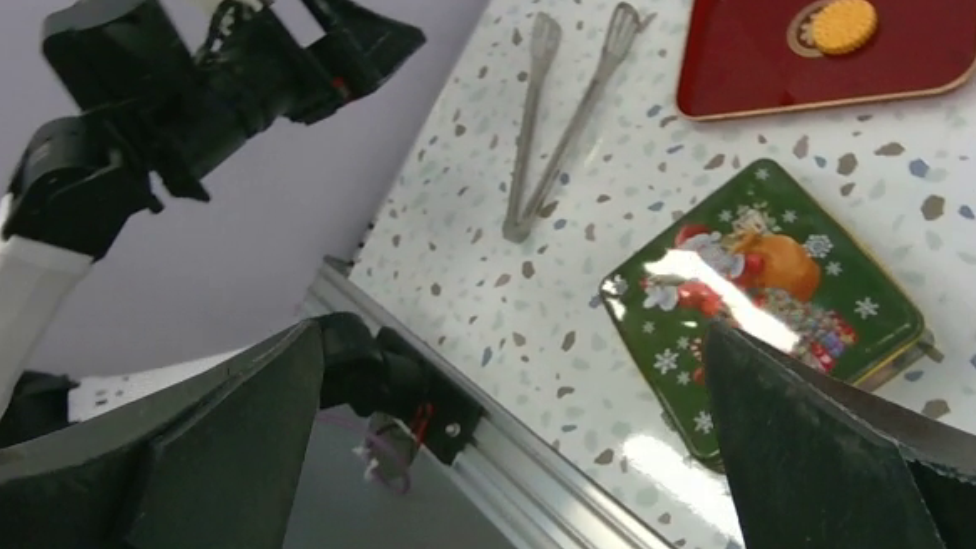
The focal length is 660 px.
Operator: Would you say the aluminium rail near (x=638, y=533) is less than 27 cm from the gripper's fingertips?
Robot: no
